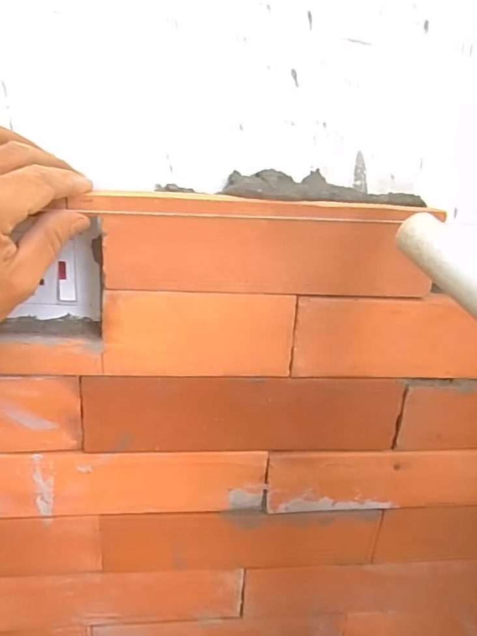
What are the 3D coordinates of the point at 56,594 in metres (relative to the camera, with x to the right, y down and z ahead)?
(-0.156, 0.237, 0.420)

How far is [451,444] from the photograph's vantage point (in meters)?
0.391

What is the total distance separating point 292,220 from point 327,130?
68 millimetres

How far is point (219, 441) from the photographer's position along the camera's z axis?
0.364m

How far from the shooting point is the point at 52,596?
16.55 inches

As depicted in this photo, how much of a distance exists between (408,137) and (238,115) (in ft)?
0.371

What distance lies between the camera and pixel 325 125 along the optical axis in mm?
316

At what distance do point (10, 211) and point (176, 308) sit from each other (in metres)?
0.119

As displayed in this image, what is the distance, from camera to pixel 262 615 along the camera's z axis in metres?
0.451

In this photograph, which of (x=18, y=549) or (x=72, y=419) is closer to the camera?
(x=72, y=419)

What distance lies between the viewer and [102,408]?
346 millimetres

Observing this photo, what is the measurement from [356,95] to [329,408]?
0.705 ft

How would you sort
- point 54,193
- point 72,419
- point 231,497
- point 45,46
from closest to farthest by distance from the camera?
point 54,193 < point 45,46 < point 72,419 < point 231,497

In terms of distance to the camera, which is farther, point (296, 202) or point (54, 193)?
point (296, 202)

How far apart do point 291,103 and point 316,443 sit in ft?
0.792

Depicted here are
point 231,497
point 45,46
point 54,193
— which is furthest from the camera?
point 231,497

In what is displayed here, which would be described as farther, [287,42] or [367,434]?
[367,434]

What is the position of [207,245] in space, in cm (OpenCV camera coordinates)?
(-1.9, -4.5, 30.7)

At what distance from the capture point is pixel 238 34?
291 mm

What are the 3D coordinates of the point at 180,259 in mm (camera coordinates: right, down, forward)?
(-37, -37, 310)

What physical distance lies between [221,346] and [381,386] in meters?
0.124

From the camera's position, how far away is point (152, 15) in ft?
0.933

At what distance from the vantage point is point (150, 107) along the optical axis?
0.304m
